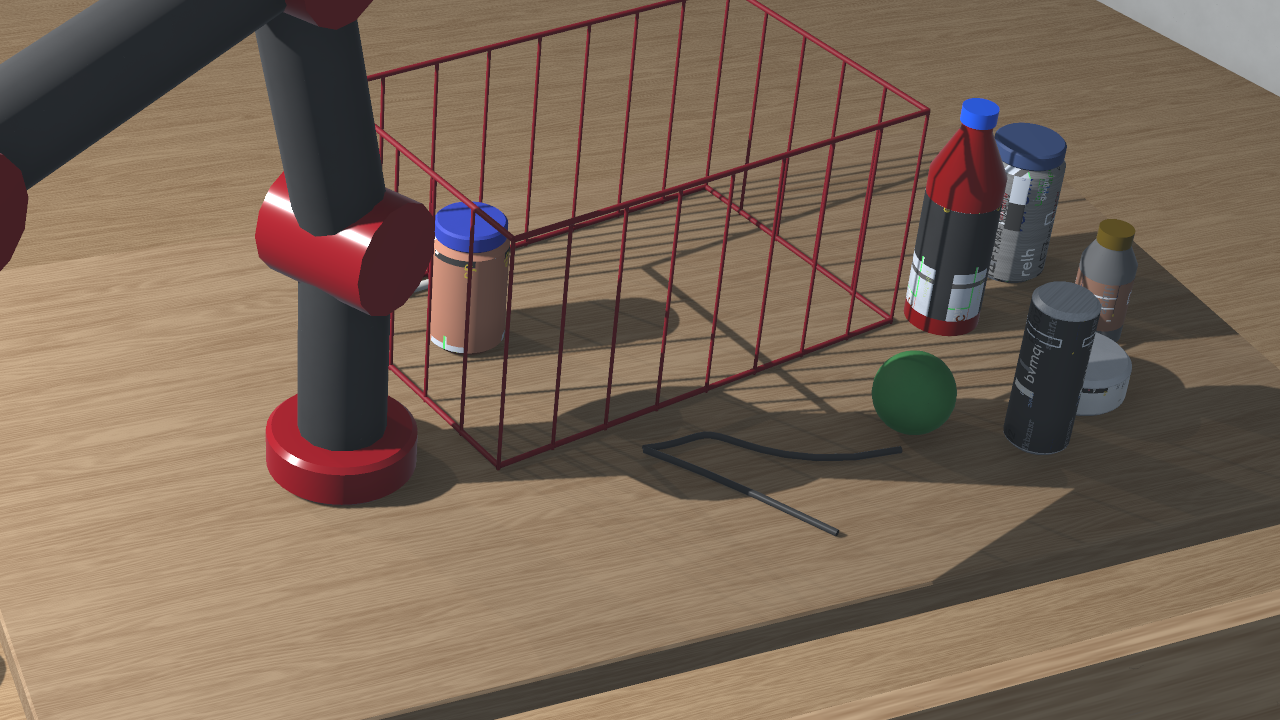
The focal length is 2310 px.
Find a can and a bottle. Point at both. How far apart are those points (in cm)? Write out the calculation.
Can: at (1051, 367), depth: about 176.8 cm
Bottle: at (1110, 273), depth: about 191.8 cm
Gap across the image: about 10.8 cm
Depth gap = 191.8 - 176.8 = 15.0 cm
Distance = sqrt(gap across the image^2 + depth gap^2) = sqrt(10.8^2 + 15.0^2) = 18.5 cm
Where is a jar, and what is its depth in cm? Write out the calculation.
Position in the image: (1027, 200)
Edge pixels: (1024, 281), (1031, 123)
Size in pixels = sqrt((1031 - 1024)^2 + (281 - 123)^2) = 158 px
Real size: about 13.8 cm
Distance from the camera = focal length * real size / size in pixels = 2310 * 13.8 / 158 = 201.8 cm
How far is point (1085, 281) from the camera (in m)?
1.934
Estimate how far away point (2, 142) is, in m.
1.263
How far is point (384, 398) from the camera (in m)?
1.688
